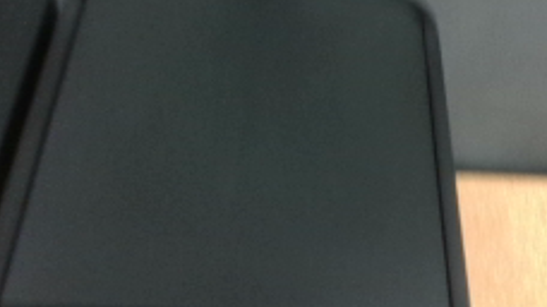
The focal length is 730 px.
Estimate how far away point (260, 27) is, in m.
0.234
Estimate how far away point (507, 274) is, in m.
0.533
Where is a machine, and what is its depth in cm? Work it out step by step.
Position in the image: (233, 166)
Edge pixels: (37, 173), (452, 173)
Size in the image = 452 - 37 = 415 px
True size ≈ 11.3 cm
Depth = focal length × true size / size in the image = 730 × 11.3 / 415 = 19.9 cm
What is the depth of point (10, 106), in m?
0.203
